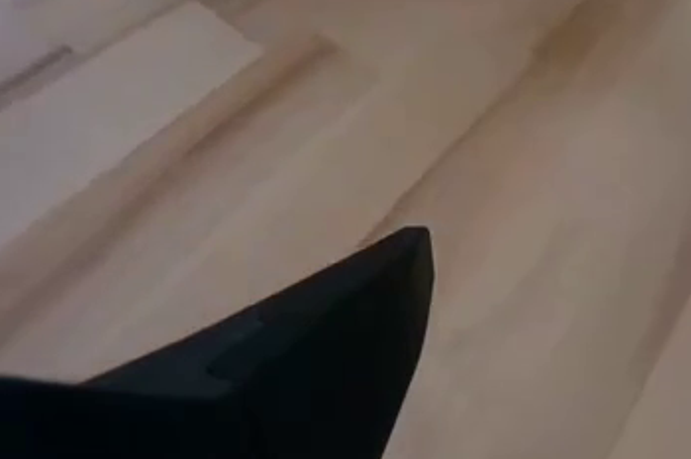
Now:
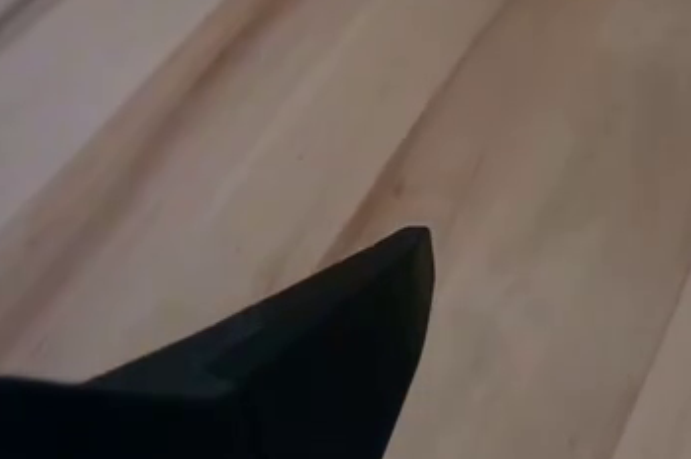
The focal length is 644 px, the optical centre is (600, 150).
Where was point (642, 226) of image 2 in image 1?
[603, 328]
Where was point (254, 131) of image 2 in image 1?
[239, 197]
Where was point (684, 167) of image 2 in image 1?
[649, 274]
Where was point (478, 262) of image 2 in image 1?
[436, 347]
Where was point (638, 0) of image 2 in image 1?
[619, 115]
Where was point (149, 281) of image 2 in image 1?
[107, 333]
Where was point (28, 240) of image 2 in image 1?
out of view
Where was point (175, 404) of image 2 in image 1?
on the gripper
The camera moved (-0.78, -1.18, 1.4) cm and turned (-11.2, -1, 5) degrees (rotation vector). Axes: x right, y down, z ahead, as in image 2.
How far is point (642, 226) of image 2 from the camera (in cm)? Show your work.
In image 1: (603, 328)
Lens distortion: small
Corrected for the turn = (603, 328) rotated by (11.2, 1, -5) degrees = (624, 197)
Shift in y = 197 − 226 = -29 px
Pixels from centre = 197 − 150 = 47 px
Depth = (focal length × move down − pixels from centre × move ahead) ÷ shift = (644 × (-1.18) − 47 × 1.4) ÷ (-29) = (-759.92 − 65.8) ÷ (-29) = -825.72 ÷ (-29) = 28.5 cm
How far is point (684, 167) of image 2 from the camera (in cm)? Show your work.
In image 1: (649, 274)
Lens distortion: small
Corrected for the turn = (649, 274) rotated by (11.2, 1, -5) degrees = (664, 142)
Shift in y = 142 − 167 = -25 px
Pixels from centre = 142 − 150 = -8 px
Depth = (focal length × move down − pixels from centre × move ahead) ÷ shift = (644 × (-1.18) − (-8) × 1.4) ÷ (-25) = (-759.92 − (-11.2)) ÷ (-25) = -748.72 ÷ (-25) = 29.9 cm
